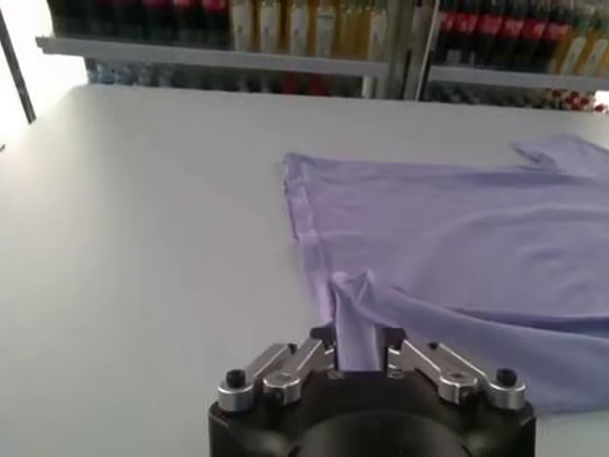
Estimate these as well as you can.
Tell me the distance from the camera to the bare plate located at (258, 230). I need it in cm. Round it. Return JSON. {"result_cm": null}
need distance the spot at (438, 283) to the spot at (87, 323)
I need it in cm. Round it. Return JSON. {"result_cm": 26}
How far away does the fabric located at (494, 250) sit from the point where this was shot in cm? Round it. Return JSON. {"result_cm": 37}
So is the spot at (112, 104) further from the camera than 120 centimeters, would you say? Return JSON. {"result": false}
